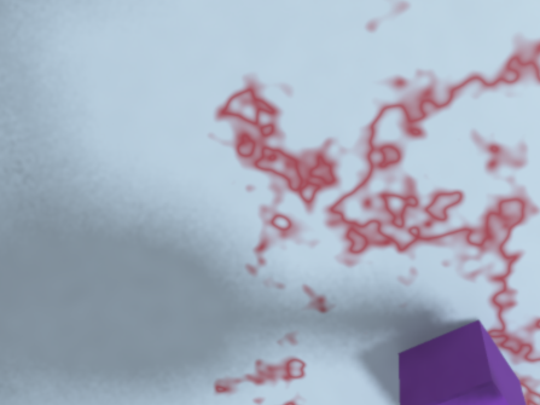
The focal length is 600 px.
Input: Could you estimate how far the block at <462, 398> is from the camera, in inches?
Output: 6.3 in.
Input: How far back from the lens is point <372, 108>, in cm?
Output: 15.6 cm.
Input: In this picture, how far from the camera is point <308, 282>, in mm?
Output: 184 mm.
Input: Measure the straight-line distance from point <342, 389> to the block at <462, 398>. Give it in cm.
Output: 5.1 cm.
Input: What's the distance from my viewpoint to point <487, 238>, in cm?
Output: 16.7 cm.
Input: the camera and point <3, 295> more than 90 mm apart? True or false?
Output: True.
